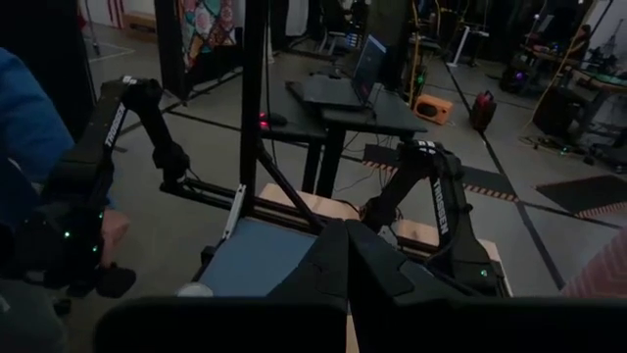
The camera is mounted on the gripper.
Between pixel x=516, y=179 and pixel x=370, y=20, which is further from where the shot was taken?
pixel x=516, y=179

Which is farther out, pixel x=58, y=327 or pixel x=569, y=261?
pixel x=569, y=261

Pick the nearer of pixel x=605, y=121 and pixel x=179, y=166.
pixel x=179, y=166

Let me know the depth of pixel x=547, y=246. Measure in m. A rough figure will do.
2.4 metres

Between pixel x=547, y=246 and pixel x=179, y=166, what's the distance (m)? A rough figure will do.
2.7 metres

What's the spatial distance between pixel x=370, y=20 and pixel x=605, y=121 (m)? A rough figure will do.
4.3 metres

